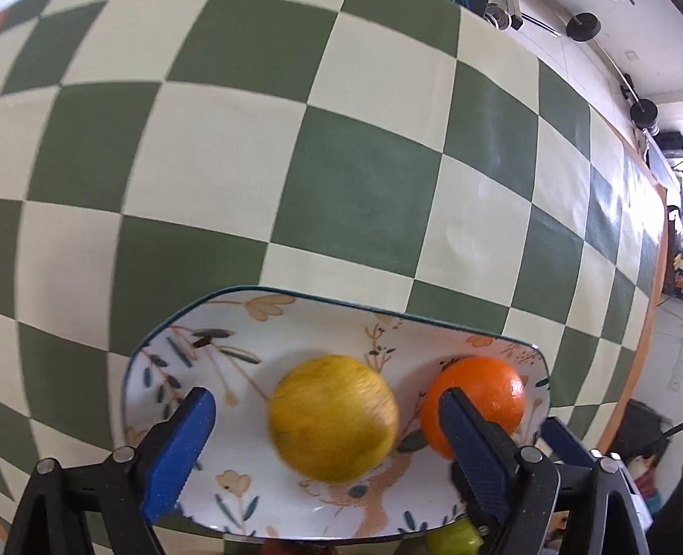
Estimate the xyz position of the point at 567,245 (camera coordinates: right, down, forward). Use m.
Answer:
(0.177, -0.029, 0.194)

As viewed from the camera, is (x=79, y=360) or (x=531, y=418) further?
(x=531, y=418)

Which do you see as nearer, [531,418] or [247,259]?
[247,259]

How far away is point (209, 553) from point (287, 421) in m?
0.194

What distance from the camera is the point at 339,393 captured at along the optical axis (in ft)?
0.362

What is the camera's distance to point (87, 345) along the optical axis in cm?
12.5

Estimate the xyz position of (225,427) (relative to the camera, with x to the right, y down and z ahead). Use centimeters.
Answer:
(-6.2, 7.9, 14.2)

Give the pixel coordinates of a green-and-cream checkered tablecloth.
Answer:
(348, 188)

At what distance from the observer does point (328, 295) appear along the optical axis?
15.4 centimetres

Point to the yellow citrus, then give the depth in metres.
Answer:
(332, 419), 0.107 metres

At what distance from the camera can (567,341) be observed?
209mm

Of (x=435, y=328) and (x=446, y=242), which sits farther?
(x=446, y=242)

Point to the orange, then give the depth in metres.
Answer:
[483,394], 0.129 metres

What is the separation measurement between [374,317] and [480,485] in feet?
0.269

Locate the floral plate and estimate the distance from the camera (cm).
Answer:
(221, 314), 12.2 cm

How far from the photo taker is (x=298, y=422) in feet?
0.356

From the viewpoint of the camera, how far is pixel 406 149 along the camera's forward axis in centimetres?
15.4

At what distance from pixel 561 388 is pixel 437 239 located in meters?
0.198

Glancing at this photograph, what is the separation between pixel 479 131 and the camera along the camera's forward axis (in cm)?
16.3

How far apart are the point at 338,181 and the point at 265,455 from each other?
0.501 ft

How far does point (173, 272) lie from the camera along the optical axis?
13.4 cm
